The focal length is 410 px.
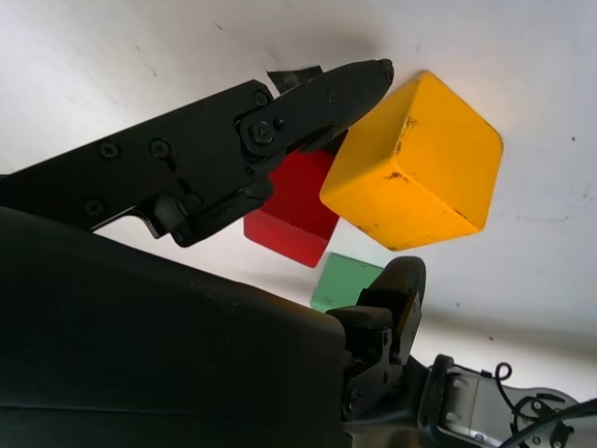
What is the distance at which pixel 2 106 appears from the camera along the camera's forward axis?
1.201 feet

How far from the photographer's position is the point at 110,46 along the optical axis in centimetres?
22.6

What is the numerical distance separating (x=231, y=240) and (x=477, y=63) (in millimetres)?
324

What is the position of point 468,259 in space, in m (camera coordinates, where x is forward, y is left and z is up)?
(0.260, -0.110, -0.023)

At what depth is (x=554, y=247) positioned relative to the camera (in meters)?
0.212

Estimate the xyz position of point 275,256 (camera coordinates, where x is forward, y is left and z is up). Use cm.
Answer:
(41.1, 2.3, -3.2)

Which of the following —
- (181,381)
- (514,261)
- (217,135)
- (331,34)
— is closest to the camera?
(181,381)

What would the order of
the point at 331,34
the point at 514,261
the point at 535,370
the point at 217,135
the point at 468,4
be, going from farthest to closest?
1. the point at 535,370
2. the point at 514,261
3. the point at 331,34
4. the point at 468,4
5. the point at 217,135

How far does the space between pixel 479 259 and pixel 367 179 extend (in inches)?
5.82

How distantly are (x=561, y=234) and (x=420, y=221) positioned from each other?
10.1cm

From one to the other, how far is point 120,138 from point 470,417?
303mm

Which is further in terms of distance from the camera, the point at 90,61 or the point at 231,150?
the point at 90,61

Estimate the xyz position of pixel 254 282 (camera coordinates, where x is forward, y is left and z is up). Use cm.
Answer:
(53.0, 5.7, -7.6)

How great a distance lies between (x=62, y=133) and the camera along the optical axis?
1.193 feet

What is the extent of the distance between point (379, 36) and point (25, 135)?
0.395m

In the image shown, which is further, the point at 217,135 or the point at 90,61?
the point at 90,61

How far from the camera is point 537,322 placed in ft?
0.953

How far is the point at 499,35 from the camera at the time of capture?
0.131 metres

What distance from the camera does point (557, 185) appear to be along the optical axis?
175 mm

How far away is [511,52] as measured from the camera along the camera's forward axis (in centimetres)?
13.4

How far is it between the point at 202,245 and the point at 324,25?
364mm

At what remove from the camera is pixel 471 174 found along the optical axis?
0.146m

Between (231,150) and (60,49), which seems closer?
(231,150)
